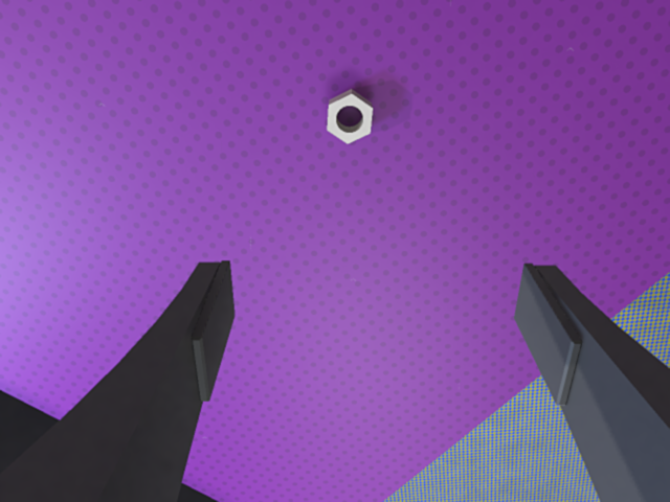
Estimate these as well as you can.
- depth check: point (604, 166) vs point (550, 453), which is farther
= point (550, 453)
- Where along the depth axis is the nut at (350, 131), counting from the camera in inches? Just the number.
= 13.2
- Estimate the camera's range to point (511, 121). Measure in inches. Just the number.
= 13.5
